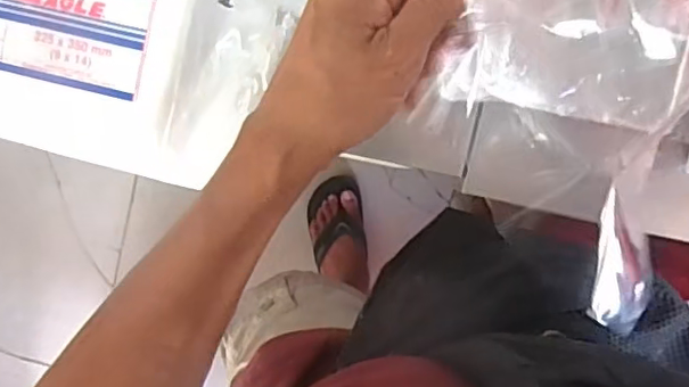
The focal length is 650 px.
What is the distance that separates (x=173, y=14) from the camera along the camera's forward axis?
1.528ft

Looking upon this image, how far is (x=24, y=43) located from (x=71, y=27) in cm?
3.9

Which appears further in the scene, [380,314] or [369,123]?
[380,314]

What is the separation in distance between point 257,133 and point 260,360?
0.212 m

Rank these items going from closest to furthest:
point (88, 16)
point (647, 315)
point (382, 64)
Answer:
1. point (382, 64)
2. point (647, 315)
3. point (88, 16)

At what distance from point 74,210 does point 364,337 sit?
97.0 centimetres

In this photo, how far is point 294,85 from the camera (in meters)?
0.304

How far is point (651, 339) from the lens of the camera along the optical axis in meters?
0.403

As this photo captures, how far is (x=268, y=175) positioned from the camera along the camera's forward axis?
0.298 meters

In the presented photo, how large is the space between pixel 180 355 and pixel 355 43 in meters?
0.165

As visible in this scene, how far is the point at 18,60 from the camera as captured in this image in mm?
466

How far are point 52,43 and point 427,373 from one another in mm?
356

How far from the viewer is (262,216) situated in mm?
310

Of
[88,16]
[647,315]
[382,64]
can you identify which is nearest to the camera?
[382,64]

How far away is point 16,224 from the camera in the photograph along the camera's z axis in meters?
1.215

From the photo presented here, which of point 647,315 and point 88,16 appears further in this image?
point 88,16

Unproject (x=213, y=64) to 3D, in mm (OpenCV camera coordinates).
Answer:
(-100, -98, 480)

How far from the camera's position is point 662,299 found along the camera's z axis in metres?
0.404

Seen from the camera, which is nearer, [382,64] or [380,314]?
[382,64]

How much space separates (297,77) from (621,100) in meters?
0.278

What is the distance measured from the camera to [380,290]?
45.1cm

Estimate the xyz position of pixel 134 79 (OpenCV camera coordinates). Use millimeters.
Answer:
(-158, -86, 470)

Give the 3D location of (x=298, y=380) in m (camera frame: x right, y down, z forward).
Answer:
(-0.032, 0.126, 0.438)
